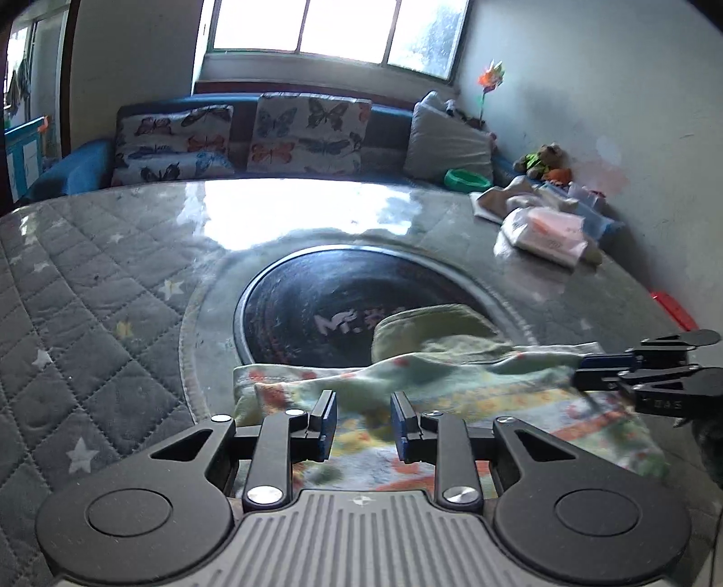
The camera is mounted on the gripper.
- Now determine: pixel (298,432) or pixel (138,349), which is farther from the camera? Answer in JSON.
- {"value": "pixel (138,349)"}
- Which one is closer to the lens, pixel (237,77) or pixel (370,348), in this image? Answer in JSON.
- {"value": "pixel (370,348)"}
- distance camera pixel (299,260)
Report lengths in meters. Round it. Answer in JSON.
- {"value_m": 0.33}
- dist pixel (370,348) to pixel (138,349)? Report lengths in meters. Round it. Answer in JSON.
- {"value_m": 0.18}
